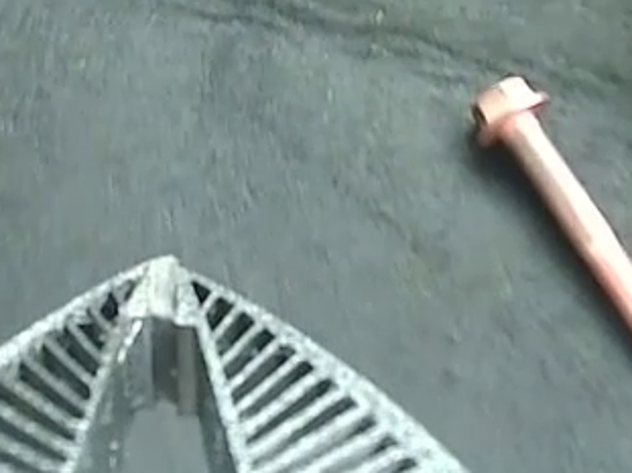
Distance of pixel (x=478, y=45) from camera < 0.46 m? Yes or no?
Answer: Yes.
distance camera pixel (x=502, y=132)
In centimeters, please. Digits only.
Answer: 24.0
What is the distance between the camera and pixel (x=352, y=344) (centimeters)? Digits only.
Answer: 22.2
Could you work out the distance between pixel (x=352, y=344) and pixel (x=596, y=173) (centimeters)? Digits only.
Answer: 7.6
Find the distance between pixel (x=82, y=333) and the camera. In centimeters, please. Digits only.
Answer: 11.1
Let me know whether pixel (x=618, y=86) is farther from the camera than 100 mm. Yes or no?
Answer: Yes.
